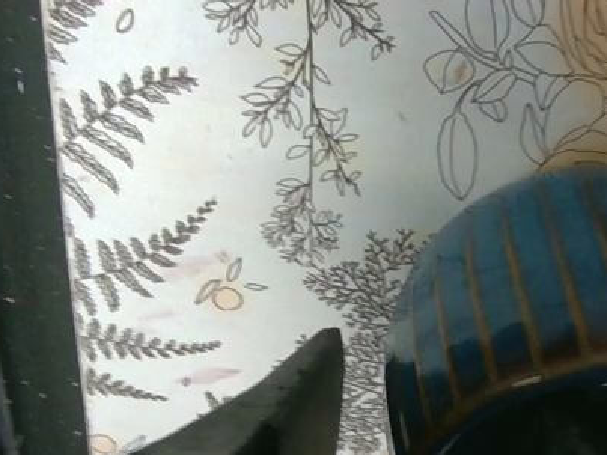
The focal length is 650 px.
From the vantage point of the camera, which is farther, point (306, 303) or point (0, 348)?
point (0, 348)

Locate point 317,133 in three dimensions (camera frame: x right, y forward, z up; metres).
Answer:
(0.003, 0.139, 0.020)

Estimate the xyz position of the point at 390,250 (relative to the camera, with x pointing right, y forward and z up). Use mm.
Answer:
(21, 152, -6)

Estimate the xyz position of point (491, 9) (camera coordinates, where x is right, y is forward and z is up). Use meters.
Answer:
(0.035, 0.120, 0.041)

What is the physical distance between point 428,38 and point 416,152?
2.4 centimetres

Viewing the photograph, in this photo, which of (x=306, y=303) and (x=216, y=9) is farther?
(x=306, y=303)

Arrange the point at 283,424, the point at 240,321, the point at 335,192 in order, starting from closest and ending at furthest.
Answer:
the point at 283,424, the point at 335,192, the point at 240,321

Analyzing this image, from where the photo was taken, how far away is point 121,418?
198 mm

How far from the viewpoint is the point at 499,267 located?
105 mm

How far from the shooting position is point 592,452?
71mm

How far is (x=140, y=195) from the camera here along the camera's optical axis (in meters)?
0.154

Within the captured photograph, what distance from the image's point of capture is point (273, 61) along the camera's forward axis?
13.2 cm

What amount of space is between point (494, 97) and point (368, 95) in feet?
0.084

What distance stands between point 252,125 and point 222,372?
7.4 cm

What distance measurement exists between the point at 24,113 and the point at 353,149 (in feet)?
0.226

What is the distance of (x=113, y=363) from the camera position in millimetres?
185

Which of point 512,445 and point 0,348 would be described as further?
point 0,348

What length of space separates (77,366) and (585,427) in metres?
0.147

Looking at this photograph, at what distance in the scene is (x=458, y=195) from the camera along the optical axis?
142 mm

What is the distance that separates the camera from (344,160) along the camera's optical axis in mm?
142

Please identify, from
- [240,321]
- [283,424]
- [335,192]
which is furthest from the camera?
[240,321]

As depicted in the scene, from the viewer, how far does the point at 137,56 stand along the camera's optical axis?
0.448 feet

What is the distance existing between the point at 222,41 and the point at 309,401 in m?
0.072
